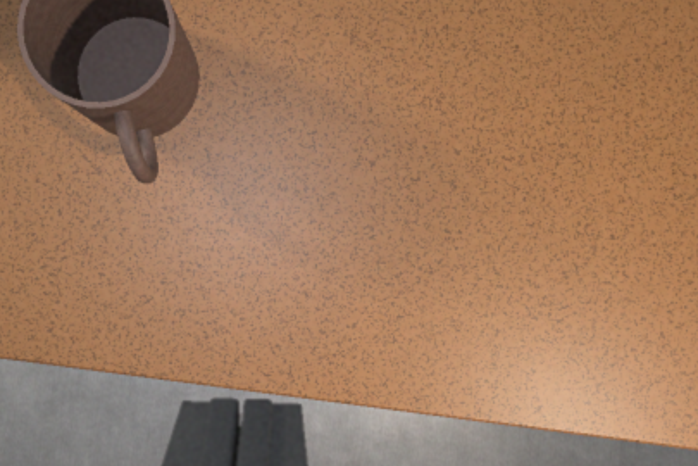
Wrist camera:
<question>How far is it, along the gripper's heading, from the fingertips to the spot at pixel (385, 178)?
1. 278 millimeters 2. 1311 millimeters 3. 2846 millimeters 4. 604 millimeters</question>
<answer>1.</answer>
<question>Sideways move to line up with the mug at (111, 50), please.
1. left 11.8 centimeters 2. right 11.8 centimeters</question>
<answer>1.</answer>
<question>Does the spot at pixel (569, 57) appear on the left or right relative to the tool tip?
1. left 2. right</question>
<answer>2.</answer>
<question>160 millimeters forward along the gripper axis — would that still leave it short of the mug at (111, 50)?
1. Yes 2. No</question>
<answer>1.</answer>
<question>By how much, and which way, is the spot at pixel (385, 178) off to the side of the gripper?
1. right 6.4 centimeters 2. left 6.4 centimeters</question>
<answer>1.</answer>
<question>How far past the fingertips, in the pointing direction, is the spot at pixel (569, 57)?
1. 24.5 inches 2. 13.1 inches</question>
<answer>2.</answer>
